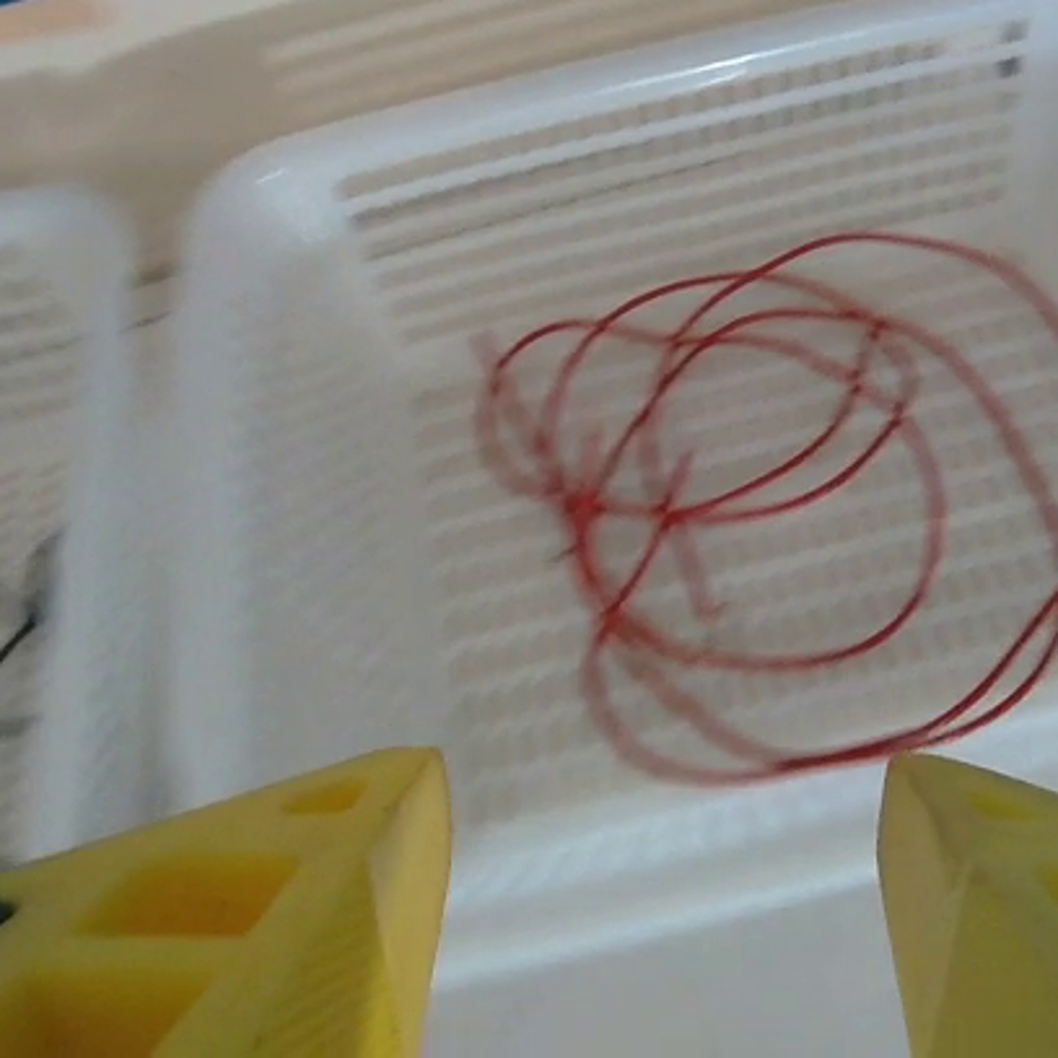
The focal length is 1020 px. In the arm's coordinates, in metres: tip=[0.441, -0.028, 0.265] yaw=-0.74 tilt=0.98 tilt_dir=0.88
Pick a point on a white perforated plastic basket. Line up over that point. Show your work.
White perforated plastic basket: at (1054, 112)
Spot straight below the gripper: (715, 920)
Error right in the picture ≈ 0.133 m
Error up in the picture ≈ 0.279 m
Picture right, in the arm's axes = (cos(yaw), sin(yaw)) = (cos(-0.74), sin(-0.74)) = (0.738, -0.674)
Picture up, in the arm's axes = (-sin(yaw), cos(yaw)) = (0.674, 0.738)
Move = error right * picture right + error up * picture up = 0.133 * (0.738, -0.674) + 0.279 * (0.674, 0.738) = (0.286, 0.116) m
Goal = tip + move = (0.441, -0.028) + (0.286, 0.116) = (0.727, 0.088) m
Distance to move = sqrt(0.286^2 + 0.116^2) = 0.309 m
Lined up before the move (within 0.02 m)? 0.309 >= 0.02, so no
